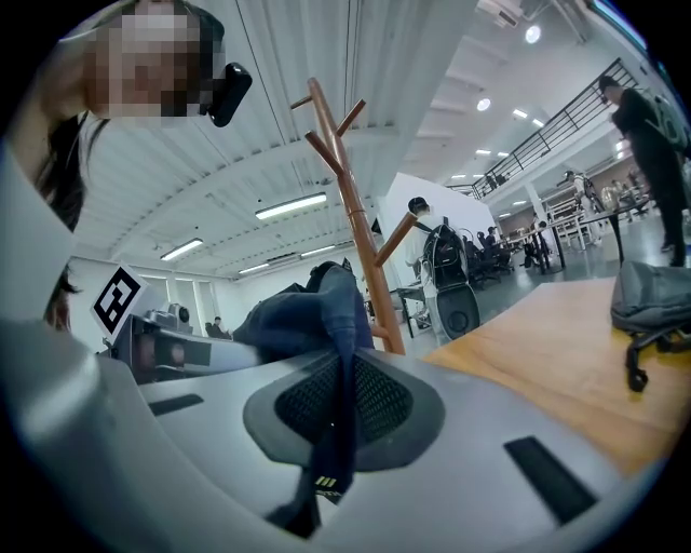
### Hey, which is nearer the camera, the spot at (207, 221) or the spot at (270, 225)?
The spot at (207, 221).

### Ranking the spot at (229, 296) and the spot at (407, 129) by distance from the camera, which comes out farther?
The spot at (229, 296).

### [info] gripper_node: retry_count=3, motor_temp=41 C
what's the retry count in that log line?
the retry count is 3.

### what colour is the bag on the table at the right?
dark grey

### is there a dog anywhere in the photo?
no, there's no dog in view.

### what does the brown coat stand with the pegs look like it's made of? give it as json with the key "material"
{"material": "wood"}

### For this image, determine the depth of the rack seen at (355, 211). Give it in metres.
0.26 metres.

